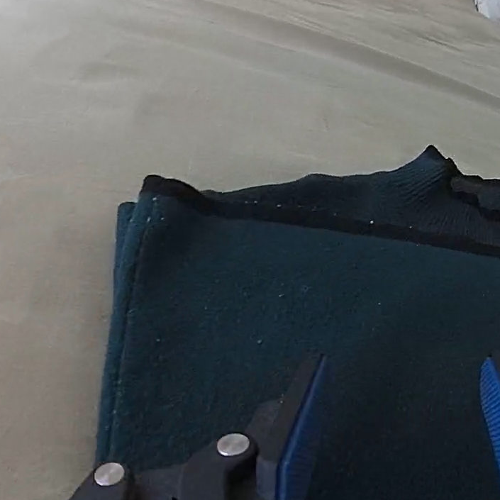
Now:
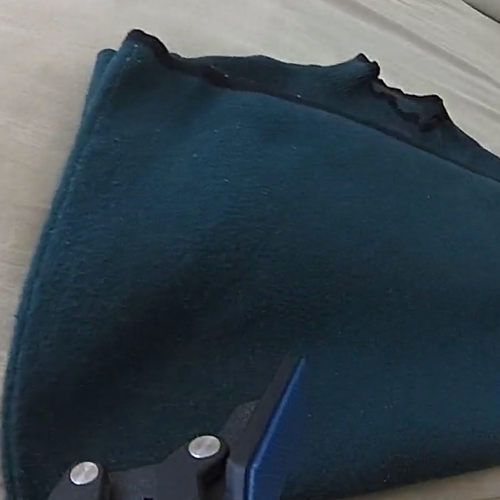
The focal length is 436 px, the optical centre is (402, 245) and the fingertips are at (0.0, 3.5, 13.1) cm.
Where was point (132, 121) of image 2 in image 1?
[171, 303]
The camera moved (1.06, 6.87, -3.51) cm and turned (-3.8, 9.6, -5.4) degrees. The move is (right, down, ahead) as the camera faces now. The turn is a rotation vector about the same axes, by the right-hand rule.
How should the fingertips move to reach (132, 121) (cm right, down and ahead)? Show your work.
In image 1: (171, 303)
Lens distortion: too large to triangulate
Estimated depth ≈ 18.7 cm
Right of the camera ≈ -13.9 cm
Down from the camera ≈ -6.4 cm
Offset = (right, down, depth) - fingertips = (-13.9, -6.4, 18.7) - (0.0, 3.5, 13.1) = (-13.9, -9.9, 5.6) cm
Would the fingertips close on that exact spot? no
